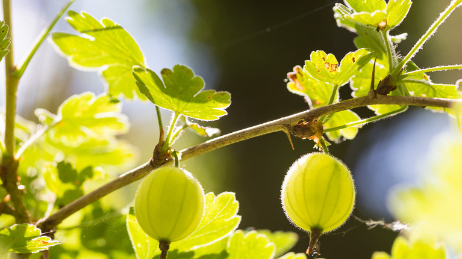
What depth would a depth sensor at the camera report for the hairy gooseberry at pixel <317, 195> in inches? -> 5.1 in
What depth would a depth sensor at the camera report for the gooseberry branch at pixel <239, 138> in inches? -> 4.9 in
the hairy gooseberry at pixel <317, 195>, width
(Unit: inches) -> 0.6 in
